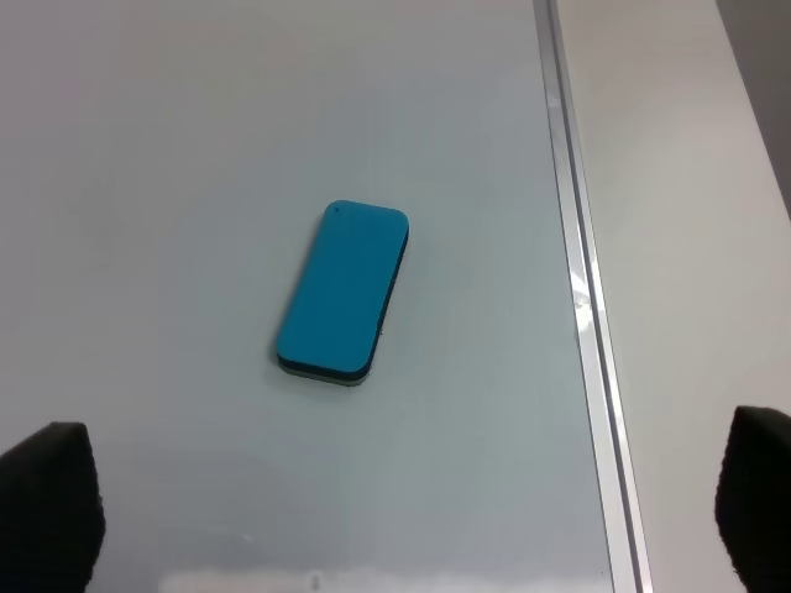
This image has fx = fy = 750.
Any idea how wide the eraser at (x=342, y=293) is?
A) 5.1 centimeters
B) 9.0 centimeters
C) 15.9 centimeters
D) 28.0 centimeters
Answer: A
From the camera, how far is the eraser at (x=342, y=293)?
A) 40.5 centimeters
B) 59.7 centimeters
C) 27.4 centimeters
Answer: A
